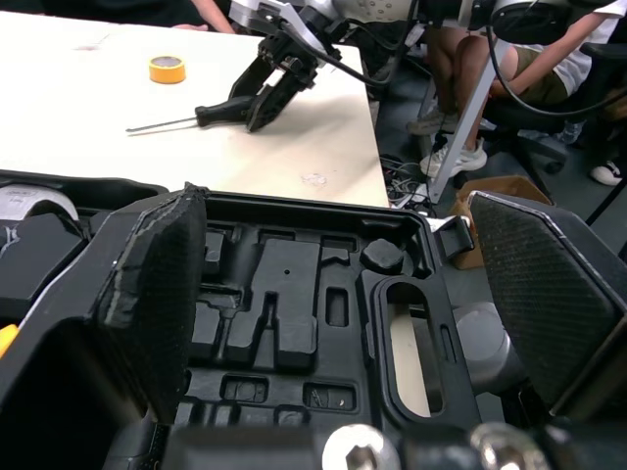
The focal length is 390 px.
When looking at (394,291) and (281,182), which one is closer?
(394,291)

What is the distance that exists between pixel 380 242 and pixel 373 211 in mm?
25

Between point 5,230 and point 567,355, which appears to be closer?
point 567,355

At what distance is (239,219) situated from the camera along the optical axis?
28.7 cm

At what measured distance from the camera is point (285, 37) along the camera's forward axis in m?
0.35

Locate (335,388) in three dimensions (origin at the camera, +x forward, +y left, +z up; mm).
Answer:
(216, -13, -88)

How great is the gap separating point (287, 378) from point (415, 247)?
0.440ft

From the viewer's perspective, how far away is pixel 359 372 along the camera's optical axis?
222 mm

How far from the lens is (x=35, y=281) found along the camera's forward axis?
0.21 m

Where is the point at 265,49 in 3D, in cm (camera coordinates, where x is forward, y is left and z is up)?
(37.0, 4.7, 17.9)

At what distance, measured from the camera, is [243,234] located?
28.5 cm

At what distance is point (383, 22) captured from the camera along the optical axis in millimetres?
359

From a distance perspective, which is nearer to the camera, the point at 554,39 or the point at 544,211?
the point at 544,211

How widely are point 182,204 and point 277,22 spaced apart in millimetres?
316

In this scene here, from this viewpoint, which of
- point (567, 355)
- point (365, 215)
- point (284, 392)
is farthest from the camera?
point (365, 215)

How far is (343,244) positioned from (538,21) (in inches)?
9.79

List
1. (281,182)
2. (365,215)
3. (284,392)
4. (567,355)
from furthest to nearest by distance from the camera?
(281,182)
(365,215)
(284,392)
(567,355)

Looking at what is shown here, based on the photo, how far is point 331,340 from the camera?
0.24 m

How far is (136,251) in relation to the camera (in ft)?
0.20

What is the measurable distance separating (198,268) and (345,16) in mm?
348

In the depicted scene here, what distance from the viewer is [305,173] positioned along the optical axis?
0.38 m

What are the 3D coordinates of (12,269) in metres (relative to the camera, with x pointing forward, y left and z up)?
(0.211, 0.168, -0.020)

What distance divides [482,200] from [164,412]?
8.5 centimetres
